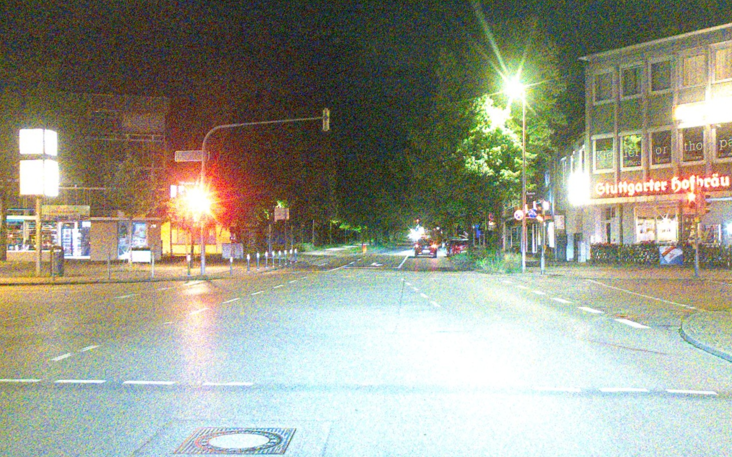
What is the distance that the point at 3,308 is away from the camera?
1835 centimetres

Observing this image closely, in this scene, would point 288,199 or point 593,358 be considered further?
point 288,199

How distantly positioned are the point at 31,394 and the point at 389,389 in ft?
11.2

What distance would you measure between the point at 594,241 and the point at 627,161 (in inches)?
321

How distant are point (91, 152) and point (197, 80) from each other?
37.9 feet

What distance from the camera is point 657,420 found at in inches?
268

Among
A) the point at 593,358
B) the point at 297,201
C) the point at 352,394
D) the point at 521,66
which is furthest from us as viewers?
the point at 297,201

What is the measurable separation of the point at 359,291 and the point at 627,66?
2198 centimetres

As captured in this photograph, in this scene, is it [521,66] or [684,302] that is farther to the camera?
[521,66]

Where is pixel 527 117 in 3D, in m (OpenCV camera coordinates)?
(7.97, -5.23, 39.52)

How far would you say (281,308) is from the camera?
17.2m

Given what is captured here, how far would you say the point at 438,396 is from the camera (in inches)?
305

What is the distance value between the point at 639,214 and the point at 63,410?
3934cm

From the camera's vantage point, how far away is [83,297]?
22040 millimetres

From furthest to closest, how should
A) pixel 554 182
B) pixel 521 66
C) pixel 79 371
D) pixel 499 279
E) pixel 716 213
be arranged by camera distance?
pixel 554 182 → pixel 521 66 → pixel 716 213 → pixel 499 279 → pixel 79 371

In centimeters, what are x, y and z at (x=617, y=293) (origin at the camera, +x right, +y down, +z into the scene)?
(725, 178, 2293)

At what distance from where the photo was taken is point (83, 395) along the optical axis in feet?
26.1

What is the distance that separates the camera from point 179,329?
13.3 m

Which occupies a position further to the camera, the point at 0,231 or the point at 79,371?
the point at 0,231

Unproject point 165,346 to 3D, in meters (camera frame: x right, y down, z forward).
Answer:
(-2.74, 1.55, 11.22)

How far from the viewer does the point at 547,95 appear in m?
39.6

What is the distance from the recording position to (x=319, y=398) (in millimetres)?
7654

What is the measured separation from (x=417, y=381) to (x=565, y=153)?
42336 millimetres
